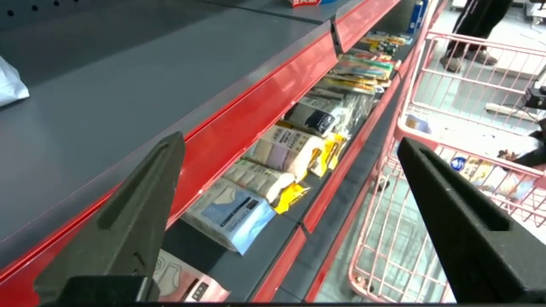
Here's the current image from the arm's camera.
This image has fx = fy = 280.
Q: depth from camera for the surface at (221, 147)
A: 8.3 inches
Q: From this vantage point, how far off is the surface at (466, 140)?
A: 20.7 inches
Q: What's the distance from my viewpoint to the surface at (345, 203)?
A: 46.1 inches
